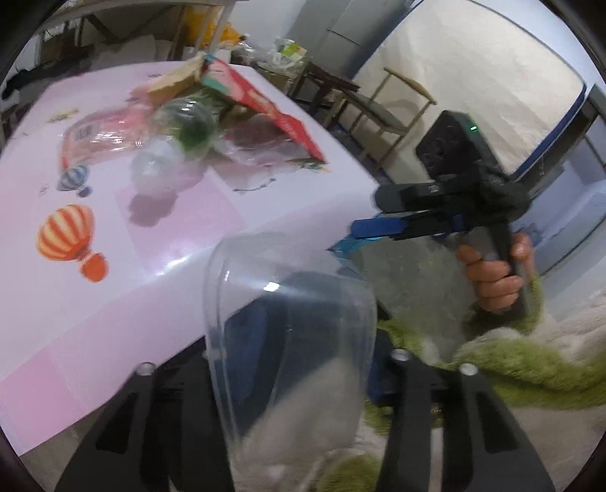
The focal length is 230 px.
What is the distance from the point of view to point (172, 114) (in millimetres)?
159

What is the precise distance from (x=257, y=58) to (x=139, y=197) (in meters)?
1.667

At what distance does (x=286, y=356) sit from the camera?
0.066m

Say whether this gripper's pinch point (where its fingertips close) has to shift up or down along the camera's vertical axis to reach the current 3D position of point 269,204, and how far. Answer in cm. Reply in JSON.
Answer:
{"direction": "up", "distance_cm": 8.8}

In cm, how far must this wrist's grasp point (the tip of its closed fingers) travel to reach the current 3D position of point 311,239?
11.6

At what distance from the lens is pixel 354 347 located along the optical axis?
0.075 meters

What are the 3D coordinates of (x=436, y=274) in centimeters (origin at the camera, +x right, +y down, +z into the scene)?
(78.0, 11.3, 120.2)

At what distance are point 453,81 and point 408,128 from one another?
53.3 centimetres

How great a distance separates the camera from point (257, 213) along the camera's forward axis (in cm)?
22.5

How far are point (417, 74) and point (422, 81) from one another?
0.230 feet

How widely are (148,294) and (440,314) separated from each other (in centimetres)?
125.7

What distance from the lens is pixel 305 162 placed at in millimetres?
312

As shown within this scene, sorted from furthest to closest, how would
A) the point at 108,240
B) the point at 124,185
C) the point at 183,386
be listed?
the point at 124,185 > the point at 108,240 > the point at 183,386

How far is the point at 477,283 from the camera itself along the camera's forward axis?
18.6 cm

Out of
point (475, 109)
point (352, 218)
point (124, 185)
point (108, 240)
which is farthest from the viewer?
point (475, 109)

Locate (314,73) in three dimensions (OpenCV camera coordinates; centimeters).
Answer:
(8.2, -118.9, 119.3)

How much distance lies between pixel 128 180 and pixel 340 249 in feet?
0.769

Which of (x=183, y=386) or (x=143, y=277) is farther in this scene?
(x=143, y=277)

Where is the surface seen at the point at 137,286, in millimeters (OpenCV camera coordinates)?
(-121, 23, 140)

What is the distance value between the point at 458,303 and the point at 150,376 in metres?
1.536

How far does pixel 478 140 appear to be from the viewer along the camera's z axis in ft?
0.487

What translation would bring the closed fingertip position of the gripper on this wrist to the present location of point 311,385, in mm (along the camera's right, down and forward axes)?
(3, 8, -62)

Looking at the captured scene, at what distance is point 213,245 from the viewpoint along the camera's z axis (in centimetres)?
18.6

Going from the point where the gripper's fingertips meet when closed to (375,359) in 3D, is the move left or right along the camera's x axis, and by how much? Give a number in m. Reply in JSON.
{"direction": "right", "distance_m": 0.028}

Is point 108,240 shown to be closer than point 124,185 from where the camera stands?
Yes

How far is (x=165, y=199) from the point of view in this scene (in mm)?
187
